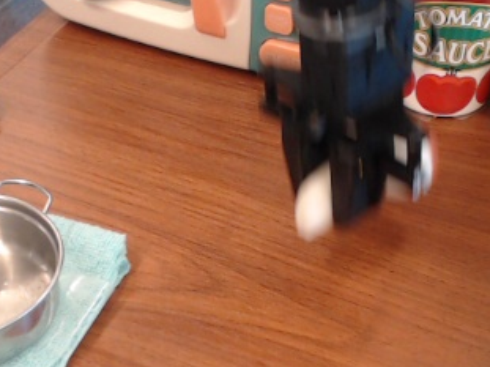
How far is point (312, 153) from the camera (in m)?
0.466
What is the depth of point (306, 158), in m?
0.464
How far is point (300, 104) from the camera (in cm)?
45.3
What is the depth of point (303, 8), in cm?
40.2
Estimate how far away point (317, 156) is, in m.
0.470
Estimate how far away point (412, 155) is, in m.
0.416
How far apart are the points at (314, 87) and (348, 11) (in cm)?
4.4
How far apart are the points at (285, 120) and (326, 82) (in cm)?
3.9
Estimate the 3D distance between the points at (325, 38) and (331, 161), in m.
0.085
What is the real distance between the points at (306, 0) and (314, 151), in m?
0.086
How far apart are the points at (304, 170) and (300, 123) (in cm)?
2.5
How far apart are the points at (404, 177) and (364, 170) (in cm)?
2.0
